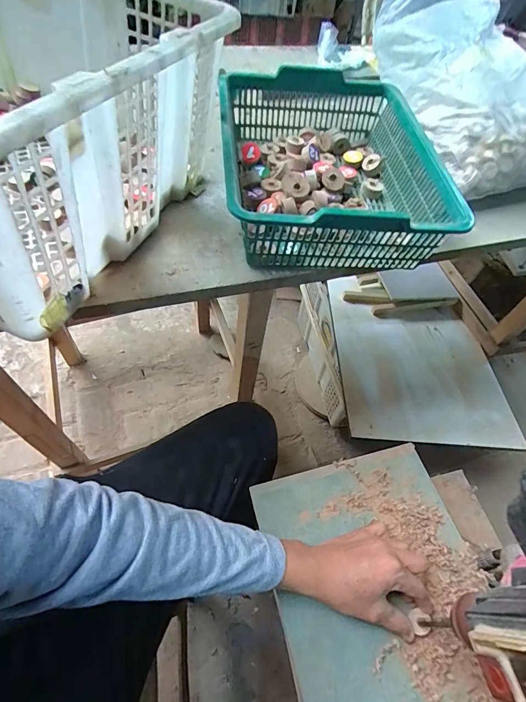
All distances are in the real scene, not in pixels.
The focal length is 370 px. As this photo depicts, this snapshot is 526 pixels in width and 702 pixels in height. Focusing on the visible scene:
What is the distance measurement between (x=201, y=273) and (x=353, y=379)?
56.7 cm

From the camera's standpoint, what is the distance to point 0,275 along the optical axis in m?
0.230

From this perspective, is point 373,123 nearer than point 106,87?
No

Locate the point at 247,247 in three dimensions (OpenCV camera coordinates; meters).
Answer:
(-0.015, -0.100, 0.360)

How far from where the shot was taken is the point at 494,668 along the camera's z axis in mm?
166

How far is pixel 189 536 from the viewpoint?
1.098 feet

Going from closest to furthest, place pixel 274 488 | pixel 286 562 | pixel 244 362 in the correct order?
pixel 286 562 → pixel 274 488 → pixel 244 362

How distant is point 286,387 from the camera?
3.913 feet

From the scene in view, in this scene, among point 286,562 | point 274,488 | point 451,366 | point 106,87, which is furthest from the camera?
point 451,366

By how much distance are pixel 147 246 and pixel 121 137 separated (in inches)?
4.92

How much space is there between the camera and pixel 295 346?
128.4cm

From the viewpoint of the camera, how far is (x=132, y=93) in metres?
0.251

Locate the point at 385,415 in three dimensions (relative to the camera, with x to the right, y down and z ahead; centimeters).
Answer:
(26.6, 14.0, 80.8)

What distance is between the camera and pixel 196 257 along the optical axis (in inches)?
15.37

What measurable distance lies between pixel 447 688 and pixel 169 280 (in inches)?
19.61

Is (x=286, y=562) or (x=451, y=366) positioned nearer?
(x=286, y=562)

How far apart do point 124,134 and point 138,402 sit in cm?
95.6

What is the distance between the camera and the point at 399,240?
359 mm

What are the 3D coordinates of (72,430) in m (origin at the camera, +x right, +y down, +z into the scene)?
(-0.545, 0.229, 1.069)

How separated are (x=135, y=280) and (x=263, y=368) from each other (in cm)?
94.1

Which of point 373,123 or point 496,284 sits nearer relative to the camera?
point 373,123

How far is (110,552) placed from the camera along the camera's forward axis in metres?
0.294

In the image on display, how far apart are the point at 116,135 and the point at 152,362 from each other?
98.4 centimetres
